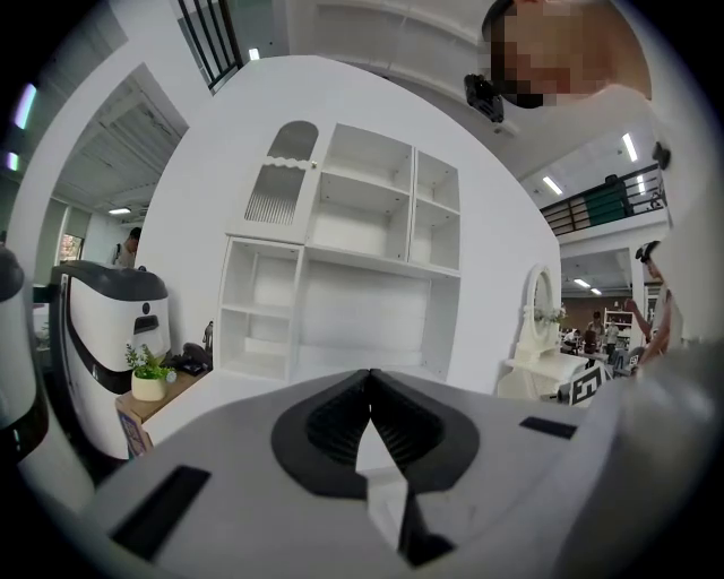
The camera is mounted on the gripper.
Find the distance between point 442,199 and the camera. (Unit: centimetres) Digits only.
89.2

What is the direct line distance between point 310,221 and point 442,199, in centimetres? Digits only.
77.0

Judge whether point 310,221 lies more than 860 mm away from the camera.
no

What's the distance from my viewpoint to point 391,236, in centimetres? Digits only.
83.3

